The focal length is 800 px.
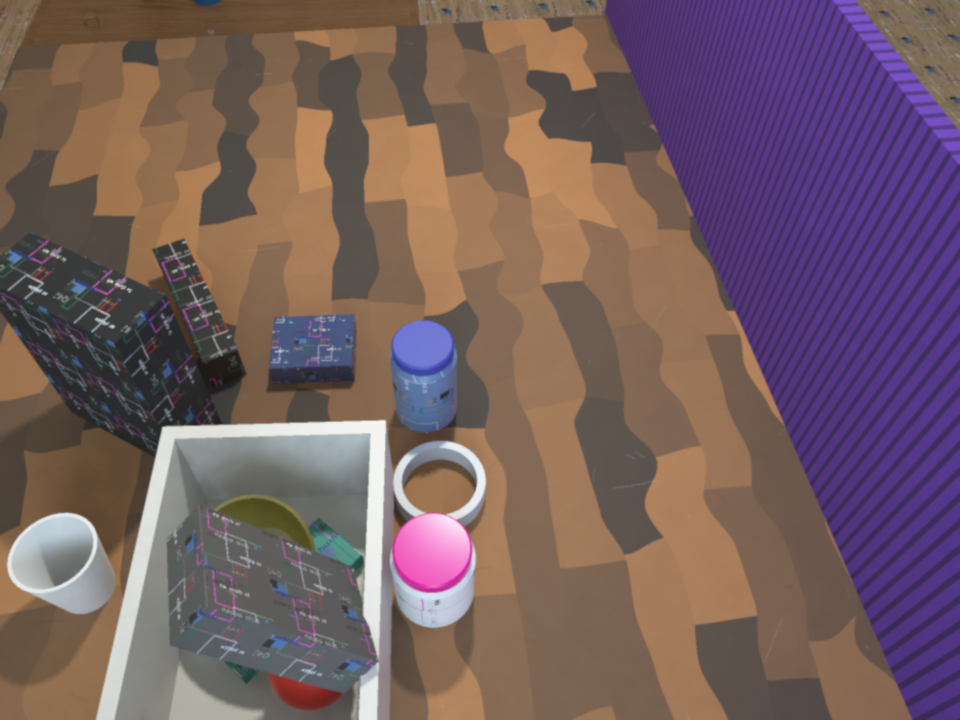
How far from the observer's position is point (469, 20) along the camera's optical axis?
274.5 centimetres

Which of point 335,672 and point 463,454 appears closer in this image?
point 335,672

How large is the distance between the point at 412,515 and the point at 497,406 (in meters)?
0.169

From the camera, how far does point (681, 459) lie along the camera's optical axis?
0.848m

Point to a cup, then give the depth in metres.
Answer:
(60, 561), 0.740 metres

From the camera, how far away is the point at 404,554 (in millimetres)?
676

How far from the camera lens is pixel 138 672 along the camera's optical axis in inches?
24.27

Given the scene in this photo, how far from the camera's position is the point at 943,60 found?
2.655m

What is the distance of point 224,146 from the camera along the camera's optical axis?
1.146 metres

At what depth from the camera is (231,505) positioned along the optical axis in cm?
69.3

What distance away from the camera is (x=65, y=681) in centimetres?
70.0

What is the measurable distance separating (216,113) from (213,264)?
0.316 metres

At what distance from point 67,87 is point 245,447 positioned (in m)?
0.817

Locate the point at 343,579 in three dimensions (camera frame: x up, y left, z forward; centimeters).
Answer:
(-17.5, 10.9, 63.6)

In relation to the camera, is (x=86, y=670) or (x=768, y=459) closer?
(x=86, y=670)

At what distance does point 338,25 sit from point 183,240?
0.743m

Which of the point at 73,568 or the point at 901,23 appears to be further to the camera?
the point at 901,23

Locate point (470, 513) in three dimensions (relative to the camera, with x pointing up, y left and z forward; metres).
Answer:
(-0.151, 0.009, 0.783)
